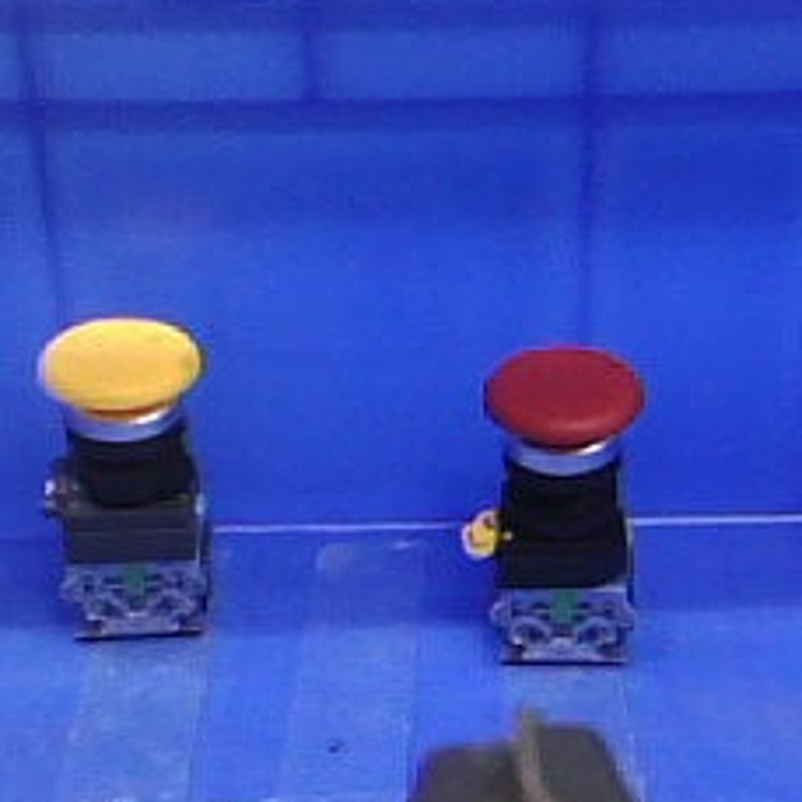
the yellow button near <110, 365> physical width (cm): 4
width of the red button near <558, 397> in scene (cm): 4
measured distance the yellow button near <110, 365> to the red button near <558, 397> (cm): 11
